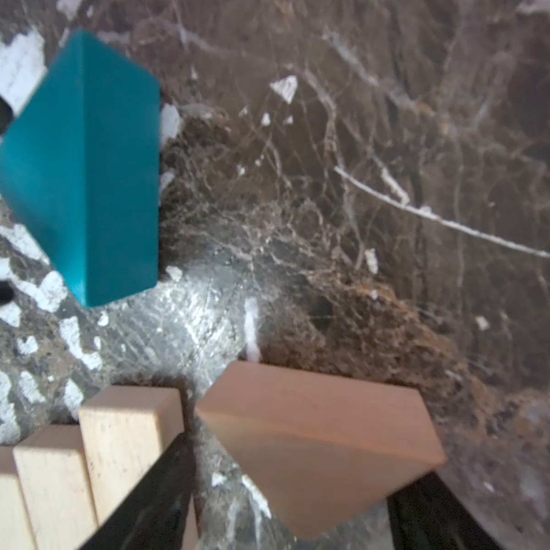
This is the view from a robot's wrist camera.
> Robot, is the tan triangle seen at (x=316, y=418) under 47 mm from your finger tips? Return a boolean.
True
